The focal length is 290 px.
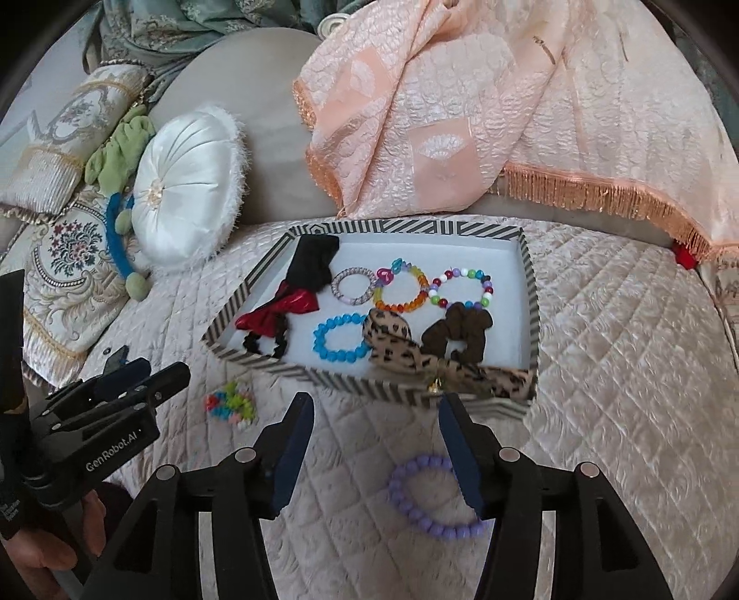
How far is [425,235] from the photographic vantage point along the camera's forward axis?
34.8cm

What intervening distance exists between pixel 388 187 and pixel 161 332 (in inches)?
17.10

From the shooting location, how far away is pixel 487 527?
14.2 cm

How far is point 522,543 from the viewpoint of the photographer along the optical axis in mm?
42

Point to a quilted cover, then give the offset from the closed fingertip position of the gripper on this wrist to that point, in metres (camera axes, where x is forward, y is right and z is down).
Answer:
(601, 323), offset (0.093, 0.234, -0.040)

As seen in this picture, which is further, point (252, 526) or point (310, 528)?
point (310, 528)

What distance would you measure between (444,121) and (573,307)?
294 millimetres

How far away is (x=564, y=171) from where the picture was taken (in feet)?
0.906

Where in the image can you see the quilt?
[624, 369]

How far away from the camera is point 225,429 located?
0.782ft

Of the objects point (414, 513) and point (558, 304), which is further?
point (558, 304)

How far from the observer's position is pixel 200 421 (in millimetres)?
249

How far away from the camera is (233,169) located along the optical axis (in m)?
0.424

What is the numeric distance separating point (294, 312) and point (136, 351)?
33.0 centimetres

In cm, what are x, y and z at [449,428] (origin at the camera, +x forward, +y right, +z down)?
(9.8, 2.8, 3.7)

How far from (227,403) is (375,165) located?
0.391 metres

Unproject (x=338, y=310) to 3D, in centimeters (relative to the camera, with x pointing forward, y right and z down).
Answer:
(30.9, -3.6, -1.8)

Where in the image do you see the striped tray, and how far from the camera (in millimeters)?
[531,296], 235 millimeters

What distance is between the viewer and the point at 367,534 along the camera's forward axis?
0.158m

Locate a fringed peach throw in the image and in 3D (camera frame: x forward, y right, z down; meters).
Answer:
(508, 116), at (0.257, 0.174, -0.269)

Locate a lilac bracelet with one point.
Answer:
(430, 496)

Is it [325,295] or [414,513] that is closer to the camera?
[414,513]
